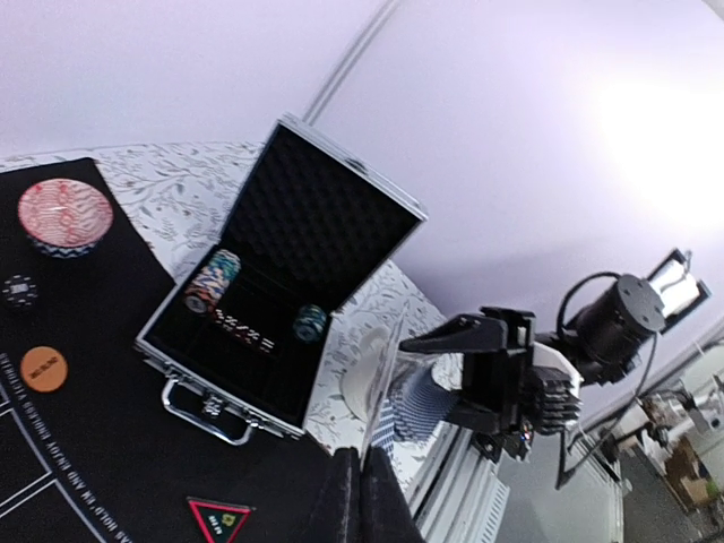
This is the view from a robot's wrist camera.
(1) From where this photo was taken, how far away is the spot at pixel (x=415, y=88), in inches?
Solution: Roughly 31.0 inches.
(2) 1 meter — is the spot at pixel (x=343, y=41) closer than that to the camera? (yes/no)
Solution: yes
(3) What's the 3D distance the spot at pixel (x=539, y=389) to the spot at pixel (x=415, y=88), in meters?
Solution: Roughly 0.747 meters in a straight line.
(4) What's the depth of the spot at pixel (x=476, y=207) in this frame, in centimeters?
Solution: I'd say 78.9 centimeters.
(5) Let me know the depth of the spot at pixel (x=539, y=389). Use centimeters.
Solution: The spot at pixel (x=539, y=389) sits about 20.8 centimeters away.
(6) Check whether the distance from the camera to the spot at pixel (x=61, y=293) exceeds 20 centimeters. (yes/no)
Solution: yes
